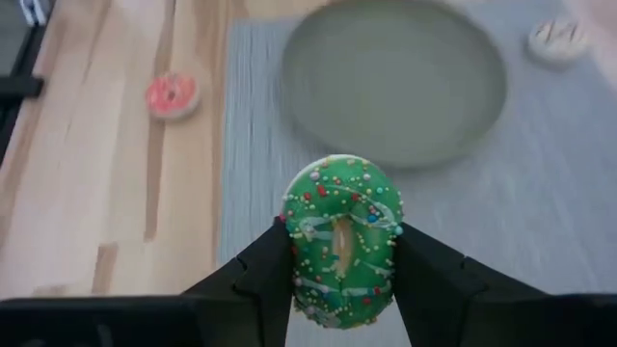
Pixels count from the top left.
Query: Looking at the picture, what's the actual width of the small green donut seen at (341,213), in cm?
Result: 2.9cm
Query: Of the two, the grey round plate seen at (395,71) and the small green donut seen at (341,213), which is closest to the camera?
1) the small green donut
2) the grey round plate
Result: 1)
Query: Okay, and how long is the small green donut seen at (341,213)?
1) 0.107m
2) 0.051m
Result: 2)
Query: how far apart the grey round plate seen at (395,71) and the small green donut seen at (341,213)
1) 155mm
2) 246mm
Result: 2)
